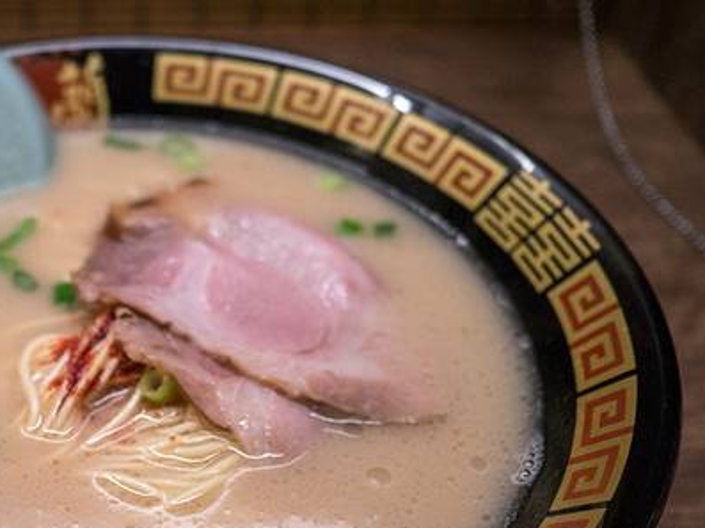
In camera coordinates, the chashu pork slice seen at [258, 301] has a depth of 36 cm.
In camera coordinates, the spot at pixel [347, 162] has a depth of 42 cm.
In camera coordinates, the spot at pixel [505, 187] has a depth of 38 cm.
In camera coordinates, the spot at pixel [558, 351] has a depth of 36 cm.
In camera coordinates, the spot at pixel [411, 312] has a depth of 38 cm.
